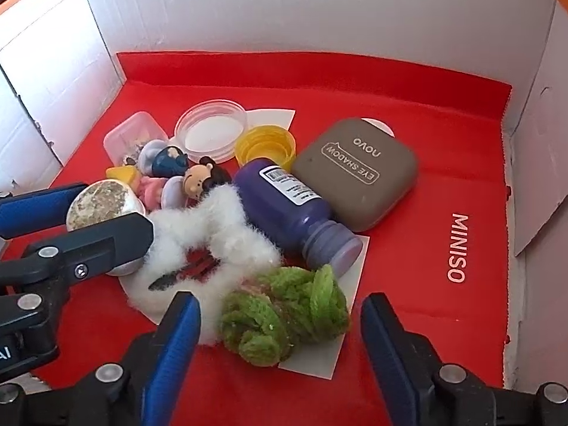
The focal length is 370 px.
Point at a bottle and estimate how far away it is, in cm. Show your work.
Pixel: (282, 207)
Opposite edges: (238, 170), (351, 265)
Apparent span = √((351 − 238)² + (265 − 170)²) = 148 px
Physical span ≈ 6.0 cm
Distance = focal length × physical span / apparent span = 370 × 6.0 / 148 = 15.0 cm
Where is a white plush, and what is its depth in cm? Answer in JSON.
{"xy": [215, 223], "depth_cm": 14.9}
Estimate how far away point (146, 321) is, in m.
0.145
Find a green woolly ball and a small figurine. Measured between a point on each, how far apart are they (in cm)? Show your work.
Green woolly ball: at (292, 307), depth ≈ 11.8 cm
Small figurine: at (206, 175), depth ≈ 16.4 cm
Difference in the image plane ≈ 6.0 cm
Depth difference = 16.4 − 11.8 = 4.6 cm
Distance = √(difference in the image plane² + depth difference²) = √(6.0² + 4.6²) = 7.6 cm
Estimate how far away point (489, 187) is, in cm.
16.0
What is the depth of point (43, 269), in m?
0.097
